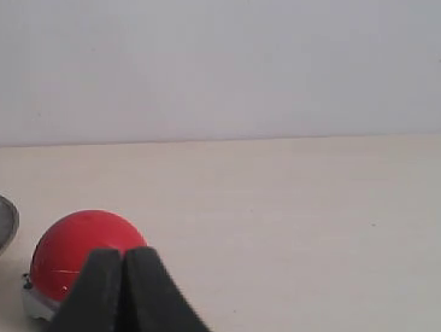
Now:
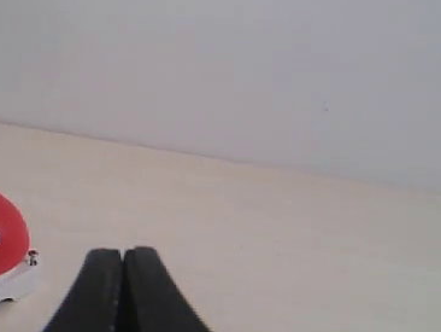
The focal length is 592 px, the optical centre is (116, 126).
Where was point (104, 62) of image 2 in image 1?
[190, 65]
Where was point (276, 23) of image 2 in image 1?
out of view
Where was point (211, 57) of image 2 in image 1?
[299, 36]
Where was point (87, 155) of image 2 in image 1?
[192, 160]
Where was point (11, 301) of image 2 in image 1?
hidden
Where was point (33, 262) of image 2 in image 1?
hidden
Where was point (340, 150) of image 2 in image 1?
out of view
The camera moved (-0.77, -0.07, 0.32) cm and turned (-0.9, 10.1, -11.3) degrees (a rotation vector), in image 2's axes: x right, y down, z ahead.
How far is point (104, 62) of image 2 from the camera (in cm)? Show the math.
In image 1: (190, 65)
Lens distortion: small
Without the rotation = (190, 65) rotated by (0.9, -10.1, 11.3) degrees = (97, 62)
Parallax in x = 97 - 104 = -7 px, too small to triangulate
Estimated depth ~ 71.2 cm
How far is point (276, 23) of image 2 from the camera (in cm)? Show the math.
In image 1: out of view, so can't triangulate
Estimated depth ~ 64.9 cm
